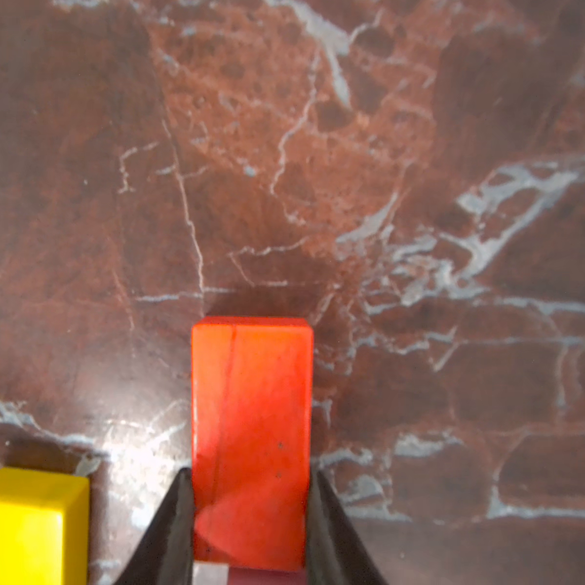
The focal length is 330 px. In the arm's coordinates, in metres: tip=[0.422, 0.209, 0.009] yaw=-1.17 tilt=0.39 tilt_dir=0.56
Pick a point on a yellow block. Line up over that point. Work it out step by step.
Yellow block: at (28, 508)
Spot straight below the gripper: (249, 481)
Error right in the image ≈ -0.060 m
Error up in the image ≈ -0.004 m
Image right, in the arm's axes = (cos(yaw), sin(yaw)) = (cos(-1.17), sin(-1.17)) = (0.390, -0.921)
Image up, in the arm's axes = (-sin(yaw), cos(yaw)) = (0.921, 0.390)
Move = error right × image right + error up × image up = -0.060 × (0.390, -0.921) + (-0.004) × (0.921, 0.390) = (-0.027, 0.054) m
Target = tip + move = (0.422, 0.209) + (-0.027, 0.054) = (0.395, 0.263) m
Distance to move = √((-0.027)² + 0.054²) = 0.060 m
Lined up before moving (within 0.02 m)? 0.060 ≥ 0.02, so no
